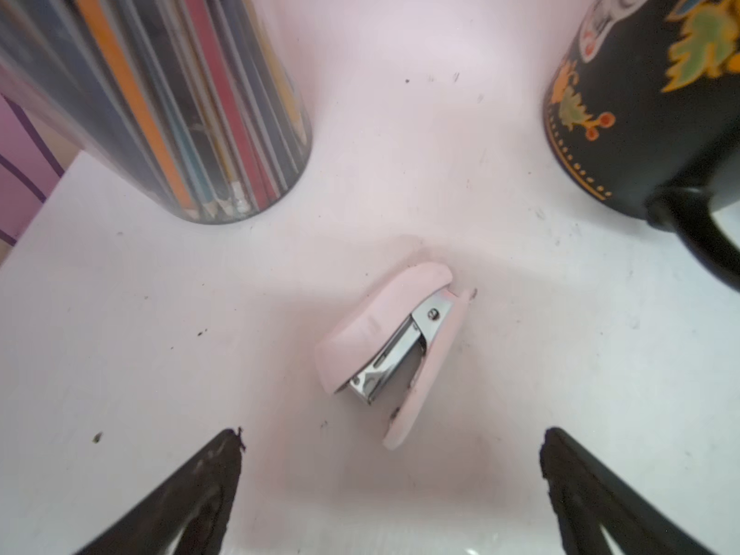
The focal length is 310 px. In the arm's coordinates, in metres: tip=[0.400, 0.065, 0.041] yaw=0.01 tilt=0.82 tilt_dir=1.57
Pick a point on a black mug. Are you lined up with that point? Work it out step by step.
Black mug: at (689, 101)
Spot straight below the gripper: (388, 449)
Error right in the picture ≈ 0.094 m
Error up in the picture ≈ 0.096 m
Picture right, in the arm's axes = (cos(yaw), sin(yaw)) = (cos(0.01), sin(0.01)) = (1.000, 0.010)
Picture up, in the arm's axes = (-sin(yaw), cos(yaw)) = (-0.010, 1.000)
Move = error right × picture right + error up × picture up = 0.094 × (1.000, 0.010) + 0.096 × (-0.010, 1.000) = (0.093, 0.097) m
New position = tip + move = (0.400, 0.065) + (0.093, 0.097) = (0.493, 0.162) m
Length of the move = √(0.093² + 0.097²) = 0.134 m
Lined up (within 0.02 m)? 0.134 ≥ 0.02, so no
